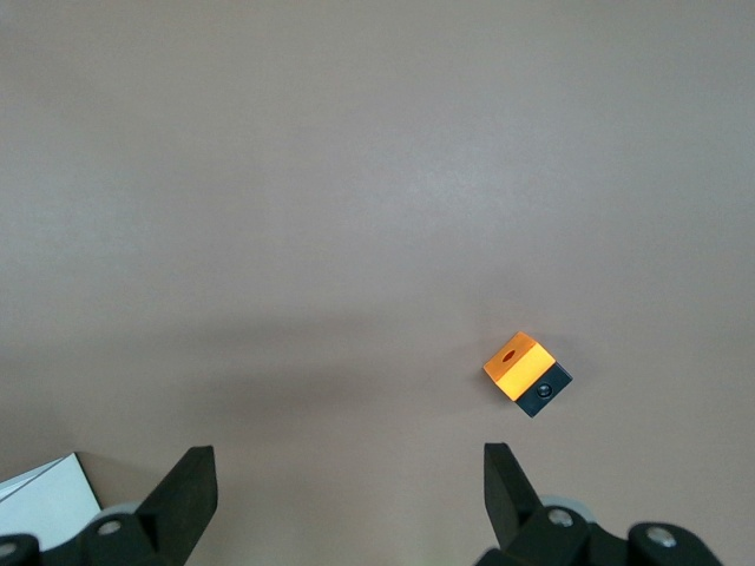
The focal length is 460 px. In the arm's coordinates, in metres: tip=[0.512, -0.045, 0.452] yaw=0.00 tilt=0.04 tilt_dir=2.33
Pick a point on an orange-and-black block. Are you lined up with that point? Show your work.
Orange-and-black block: at (524, 372)
Where the gripper would land: (379, 300)
Gap right in the picture ~ 0.177 m
Gap up in the picture ~ -0.082 m
Picture right, in the arm's axes = (cos(yaw), sin(yaw)) = (cos(0.00), sin(0.00)) = (1.000, 0.000)
Picture up, in the arm's axes = (-sin(yaw), cos(yaw)) = (0.000, 1.000)
Move = gap right * picture right + gap up * picture up = 0.177 * (1.000, 0.000) + (-0.082) * (0.000, 1.000) = (0.177, -0.082) m
Target = tip + move = (0.512, -0.045) + (0.177, -0.082) = (0.689, -0.127) m
Distance to move = sqrt(0.177**2 + (-0.082)**2) = 0.195 m
Lined up (within 0.02 m)? 0.195 >= 0.02, so no
